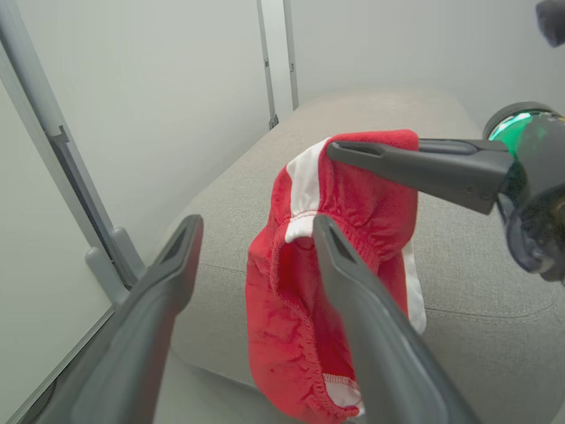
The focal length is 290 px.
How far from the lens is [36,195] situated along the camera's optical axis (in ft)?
1.634

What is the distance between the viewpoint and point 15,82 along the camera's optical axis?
444 millimetres

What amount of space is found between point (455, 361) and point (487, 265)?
10.2cm

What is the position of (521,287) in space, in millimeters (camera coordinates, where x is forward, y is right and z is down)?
(288, 234, 74)

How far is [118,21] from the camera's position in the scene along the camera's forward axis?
2.015 ft

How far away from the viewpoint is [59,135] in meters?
0.527

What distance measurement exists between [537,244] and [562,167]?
0.097 feet

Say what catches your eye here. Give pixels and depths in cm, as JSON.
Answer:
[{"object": "seat", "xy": [419, 108], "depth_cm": 75.5}, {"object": "garment", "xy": [354, 188], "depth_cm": 16.1}]

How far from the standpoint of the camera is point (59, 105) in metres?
0.518

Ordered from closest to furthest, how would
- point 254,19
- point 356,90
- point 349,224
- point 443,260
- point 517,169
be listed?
point 517,169 < point 349,224 < point 443,260 < point 356,90 < point 254,19

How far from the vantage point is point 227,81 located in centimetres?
107.5

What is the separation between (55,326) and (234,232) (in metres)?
0.465

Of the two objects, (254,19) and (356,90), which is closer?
(356,90)

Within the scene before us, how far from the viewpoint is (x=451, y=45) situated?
1079mm

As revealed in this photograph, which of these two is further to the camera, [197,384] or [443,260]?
[197,384]

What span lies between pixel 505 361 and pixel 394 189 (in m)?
0.240

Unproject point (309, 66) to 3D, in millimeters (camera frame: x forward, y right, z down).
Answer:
(1350, 128, -693)

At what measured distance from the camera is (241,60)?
115.3cm
